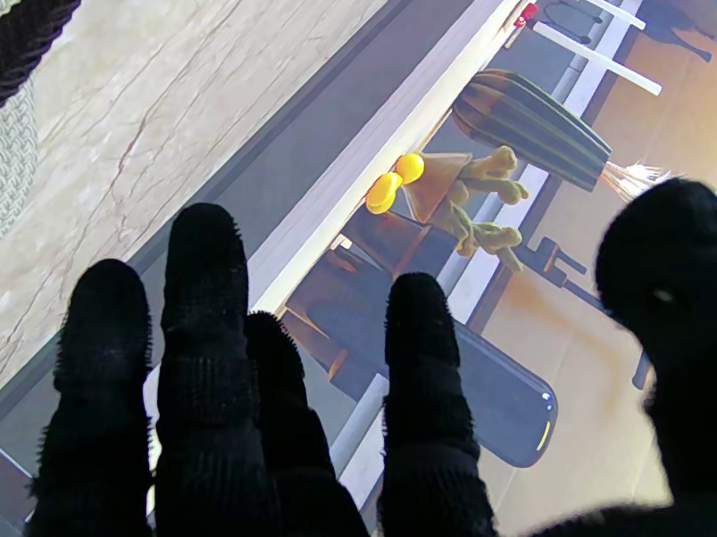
**Question:** dist the spot at (494, 265) to the spot at (105, 117)? (Unit: millimeters) Digits only.
**Answer:** 382

**Question:** Depth to the spot at (494, 265), please. (Unit: millimeters) Digits only.
**Answer:** 508

**Question:** distance camera the spot at (511, 297)
(Unit: millimeters) Digits only.
**Answer:** 496

